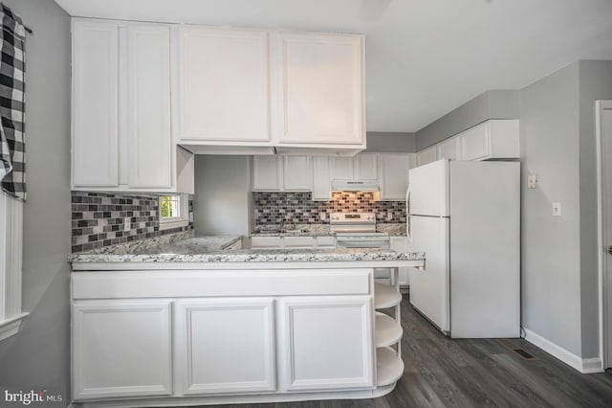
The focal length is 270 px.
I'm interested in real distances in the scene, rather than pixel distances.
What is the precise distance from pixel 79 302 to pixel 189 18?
1.81m

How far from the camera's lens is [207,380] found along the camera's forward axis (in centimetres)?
160

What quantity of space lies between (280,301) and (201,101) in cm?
132

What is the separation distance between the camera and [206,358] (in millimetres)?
1602

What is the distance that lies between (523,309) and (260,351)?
2.58m

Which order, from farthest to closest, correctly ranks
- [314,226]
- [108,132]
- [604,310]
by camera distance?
[314,226], [604,310], [108,132]

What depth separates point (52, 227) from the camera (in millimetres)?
1485

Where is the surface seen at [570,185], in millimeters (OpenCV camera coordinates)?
(2136, -151, 2164)

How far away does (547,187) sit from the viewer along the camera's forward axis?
2361 mm

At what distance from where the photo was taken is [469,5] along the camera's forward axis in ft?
5.06

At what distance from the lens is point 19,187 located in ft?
4.16

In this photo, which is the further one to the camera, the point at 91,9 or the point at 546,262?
the point at 546,262

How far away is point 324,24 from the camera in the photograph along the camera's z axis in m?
1.69

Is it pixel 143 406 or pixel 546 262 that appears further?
pixel 546 262

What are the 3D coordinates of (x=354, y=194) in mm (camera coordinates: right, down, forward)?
(814, -153, 4516)

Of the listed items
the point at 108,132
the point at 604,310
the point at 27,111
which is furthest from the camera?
the point at 604,310

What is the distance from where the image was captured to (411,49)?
1.97 metres

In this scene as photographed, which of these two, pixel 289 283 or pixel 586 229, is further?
pixel 586 229

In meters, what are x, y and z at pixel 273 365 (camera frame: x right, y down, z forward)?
(-0.20, 0.97, 1.62)

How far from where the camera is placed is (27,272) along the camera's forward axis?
1349 mm

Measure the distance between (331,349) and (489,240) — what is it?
6.41 ft

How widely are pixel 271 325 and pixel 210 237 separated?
6.10 feet

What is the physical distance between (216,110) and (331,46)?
85 centimetres
